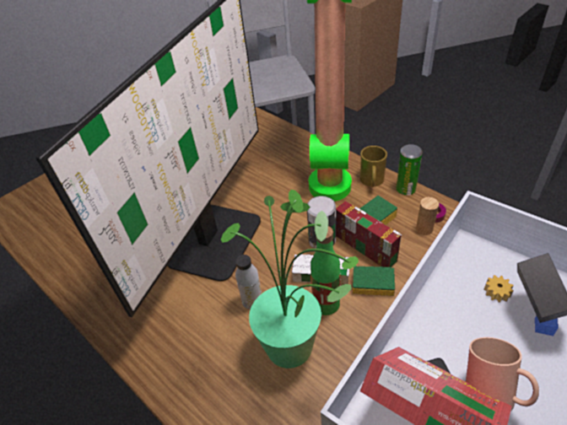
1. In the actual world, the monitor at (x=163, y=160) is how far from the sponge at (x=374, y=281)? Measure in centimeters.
50.2 cm
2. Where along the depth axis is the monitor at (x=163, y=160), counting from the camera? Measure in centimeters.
It's roughly 85.9 cm from the lens.
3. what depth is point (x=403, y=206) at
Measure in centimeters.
I'd say 118.3 cm.
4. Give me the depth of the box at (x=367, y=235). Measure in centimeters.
102.4 cm.
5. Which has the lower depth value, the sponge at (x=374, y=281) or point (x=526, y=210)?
The sponge at (x=374, y=281).
